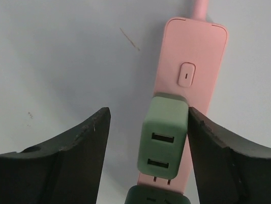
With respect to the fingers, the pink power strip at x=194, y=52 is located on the right.
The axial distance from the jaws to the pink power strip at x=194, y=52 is 2.3 centimeters.
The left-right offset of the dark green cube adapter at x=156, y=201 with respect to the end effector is 0.7 centimeters to the right.
